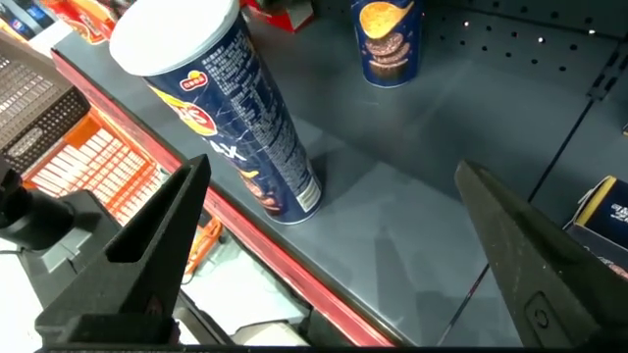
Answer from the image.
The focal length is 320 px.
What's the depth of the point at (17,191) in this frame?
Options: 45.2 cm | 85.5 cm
45.2 cm
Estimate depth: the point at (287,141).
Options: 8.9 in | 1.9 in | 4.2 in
8.9 in
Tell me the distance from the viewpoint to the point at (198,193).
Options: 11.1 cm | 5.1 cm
11.1 cm
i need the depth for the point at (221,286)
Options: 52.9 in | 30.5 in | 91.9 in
52.9 in
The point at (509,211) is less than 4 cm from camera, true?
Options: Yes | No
No
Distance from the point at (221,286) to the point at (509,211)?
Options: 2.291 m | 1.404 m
1.404 m
